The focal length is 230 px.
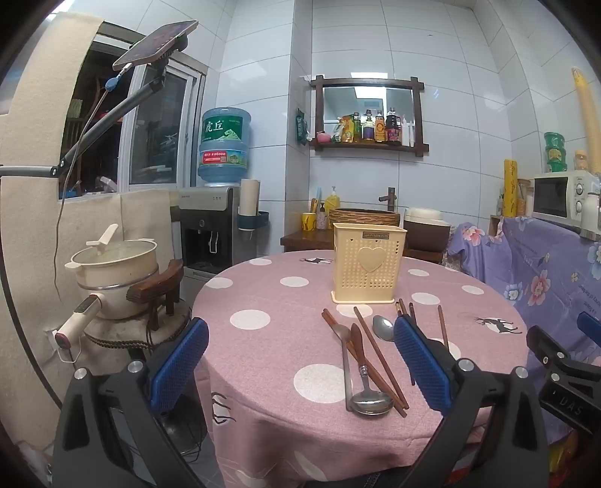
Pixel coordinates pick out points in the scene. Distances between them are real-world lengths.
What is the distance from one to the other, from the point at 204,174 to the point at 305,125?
2.081 feet

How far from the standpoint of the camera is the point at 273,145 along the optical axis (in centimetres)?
111.8

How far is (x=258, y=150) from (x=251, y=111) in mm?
258

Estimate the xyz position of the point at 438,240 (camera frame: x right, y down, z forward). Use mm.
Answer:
(610, -52, 895)

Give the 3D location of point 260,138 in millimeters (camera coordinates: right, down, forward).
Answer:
(-220, -615, 1130)

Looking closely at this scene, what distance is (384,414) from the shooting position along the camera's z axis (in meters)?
0.19

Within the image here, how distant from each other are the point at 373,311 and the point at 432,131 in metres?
1.37

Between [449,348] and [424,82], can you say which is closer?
[449,348]

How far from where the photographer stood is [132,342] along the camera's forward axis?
1.437ft

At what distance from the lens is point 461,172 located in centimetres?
116.6

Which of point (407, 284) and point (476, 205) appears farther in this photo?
point (476, 205)

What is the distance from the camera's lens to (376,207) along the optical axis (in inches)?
55.38

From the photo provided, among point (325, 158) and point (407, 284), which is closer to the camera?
point (407, 284)

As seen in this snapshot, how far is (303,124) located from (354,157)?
1.353 ft

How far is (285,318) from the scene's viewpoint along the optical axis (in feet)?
1.29

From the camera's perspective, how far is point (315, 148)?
140.8cm

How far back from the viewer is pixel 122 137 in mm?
675
